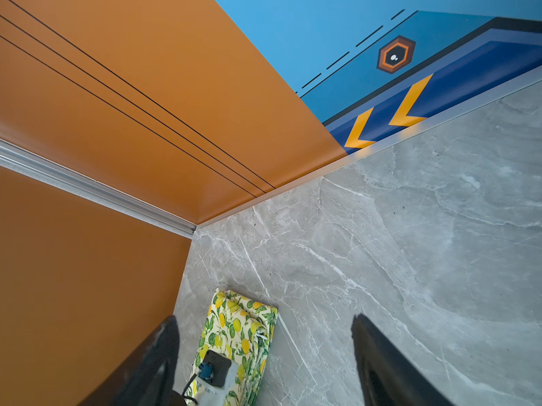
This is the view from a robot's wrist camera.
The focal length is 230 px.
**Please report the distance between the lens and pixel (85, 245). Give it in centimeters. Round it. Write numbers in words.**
Sixty-two centimetres.

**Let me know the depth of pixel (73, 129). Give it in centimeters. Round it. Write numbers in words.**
Forty-nine centimetres.

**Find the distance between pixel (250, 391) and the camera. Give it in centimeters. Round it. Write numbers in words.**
Thirty-seven centimetres.

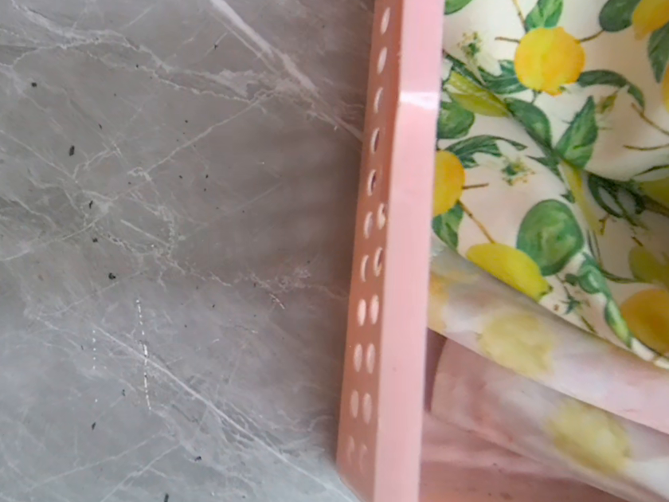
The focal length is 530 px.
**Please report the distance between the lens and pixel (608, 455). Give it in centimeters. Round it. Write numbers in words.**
Twenty-three centimetres.

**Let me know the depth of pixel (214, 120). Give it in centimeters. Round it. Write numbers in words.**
Twenty-two centimetres.

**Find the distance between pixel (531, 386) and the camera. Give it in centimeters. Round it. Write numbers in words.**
Twenty-four centimetres.

